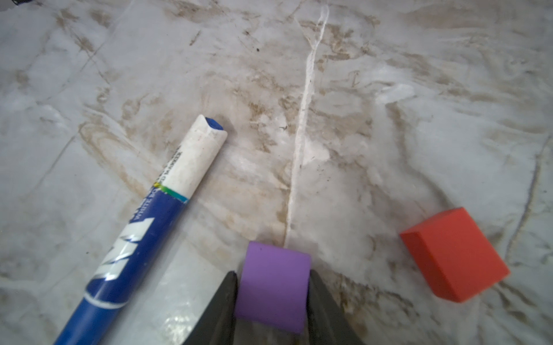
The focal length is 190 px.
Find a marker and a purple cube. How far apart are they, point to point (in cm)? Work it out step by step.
Marker: at (143, 239), depth ≈ 9.1 cm
Purple cube: at (273, 287), depth ≈ 8.4 cm
Gap in the image plane ≈ 6.3 cm
Depth gap = 9.1 - 8.4 = 0.7 cm
Distance = sqrt(gap in the image plane^2 + depth gap^2) = sqrt(6.3^2 + 0.7^2) = 6.3 cm
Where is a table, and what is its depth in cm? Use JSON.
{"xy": [359, 89], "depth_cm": 13.9}
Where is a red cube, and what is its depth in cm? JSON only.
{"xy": [455, 254], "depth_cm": 8.8}
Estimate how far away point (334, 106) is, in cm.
13.4
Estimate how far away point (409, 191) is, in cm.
11.3
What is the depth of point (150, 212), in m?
0.093
